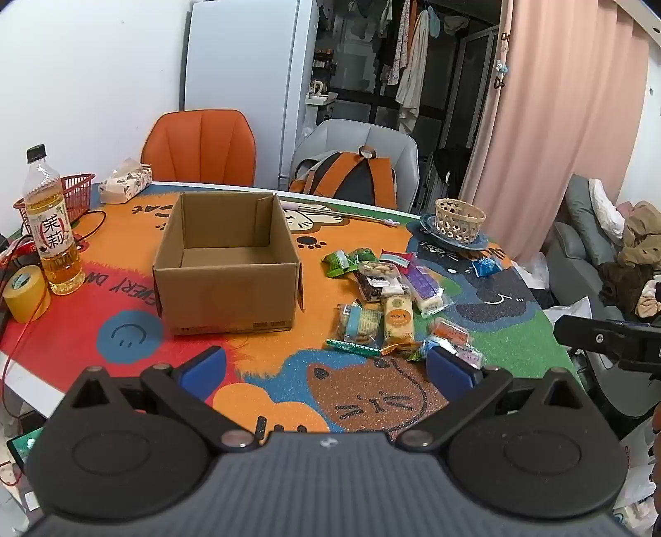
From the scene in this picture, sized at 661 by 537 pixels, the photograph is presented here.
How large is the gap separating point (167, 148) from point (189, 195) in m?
0.853

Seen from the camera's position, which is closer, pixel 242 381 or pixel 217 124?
pixel 242 381

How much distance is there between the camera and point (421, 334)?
1.316ft

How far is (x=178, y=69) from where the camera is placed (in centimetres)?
102.0

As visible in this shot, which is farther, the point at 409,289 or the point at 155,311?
the point at 409,289

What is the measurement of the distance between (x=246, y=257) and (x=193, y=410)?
432mm

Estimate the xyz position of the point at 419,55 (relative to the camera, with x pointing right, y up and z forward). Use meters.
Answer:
(0.790, 1.905, 2.072)

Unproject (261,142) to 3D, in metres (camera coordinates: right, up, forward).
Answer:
(-0.291, 0.585, 1.242)

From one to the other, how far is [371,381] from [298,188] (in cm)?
81.8

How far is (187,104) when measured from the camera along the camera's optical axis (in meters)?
1.126

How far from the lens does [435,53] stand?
257.0 cm

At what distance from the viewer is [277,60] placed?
1.039 metres

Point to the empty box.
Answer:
(227, 264)

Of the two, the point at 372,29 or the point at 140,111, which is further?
the point at 372,29

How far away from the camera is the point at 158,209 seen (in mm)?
605

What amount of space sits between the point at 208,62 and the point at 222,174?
534 mm

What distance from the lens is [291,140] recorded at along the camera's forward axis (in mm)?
1243

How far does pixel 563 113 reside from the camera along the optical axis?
1335 mm
